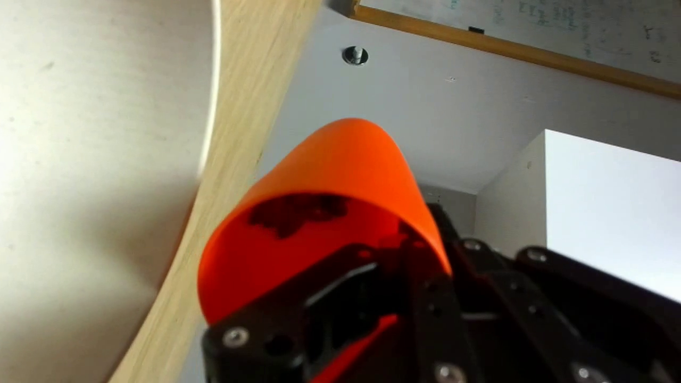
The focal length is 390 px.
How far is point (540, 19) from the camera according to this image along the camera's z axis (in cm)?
136.5

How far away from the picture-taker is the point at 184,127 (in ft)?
0.393

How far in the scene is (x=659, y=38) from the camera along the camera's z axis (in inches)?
58.09

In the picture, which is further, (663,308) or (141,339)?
(141,339)

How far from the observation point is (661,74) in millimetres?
1399

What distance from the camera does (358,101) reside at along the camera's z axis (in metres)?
1.079

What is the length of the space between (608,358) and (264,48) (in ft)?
1.481

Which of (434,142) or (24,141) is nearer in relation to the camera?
(24,141)

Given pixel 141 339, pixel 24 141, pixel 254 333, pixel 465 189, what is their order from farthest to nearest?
pixel 465 189 > pixel 141 339 > pixel 24 141 > pixel 254 333

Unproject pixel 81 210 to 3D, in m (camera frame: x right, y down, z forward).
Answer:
(-0.078, 0.005, 0.116)

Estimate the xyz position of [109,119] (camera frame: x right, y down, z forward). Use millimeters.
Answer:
(-70, -22, 117)

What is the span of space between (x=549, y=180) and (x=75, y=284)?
2.437 feet

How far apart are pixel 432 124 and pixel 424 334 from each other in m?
1.072

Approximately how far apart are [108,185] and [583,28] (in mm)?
1691

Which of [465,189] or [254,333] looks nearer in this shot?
[254,333]

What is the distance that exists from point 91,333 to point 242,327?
2.05 inches

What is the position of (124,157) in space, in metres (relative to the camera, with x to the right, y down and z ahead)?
(-0.067, -0.011, 0.119)

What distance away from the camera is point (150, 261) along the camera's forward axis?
12.0 cm

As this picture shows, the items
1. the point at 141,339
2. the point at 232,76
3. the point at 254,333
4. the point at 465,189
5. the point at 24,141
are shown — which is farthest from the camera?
the point at 465,189

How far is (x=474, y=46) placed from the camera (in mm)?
1239

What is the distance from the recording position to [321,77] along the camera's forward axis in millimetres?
1084

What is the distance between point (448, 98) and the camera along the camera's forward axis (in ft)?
3.758

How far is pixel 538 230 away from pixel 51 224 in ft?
2.358
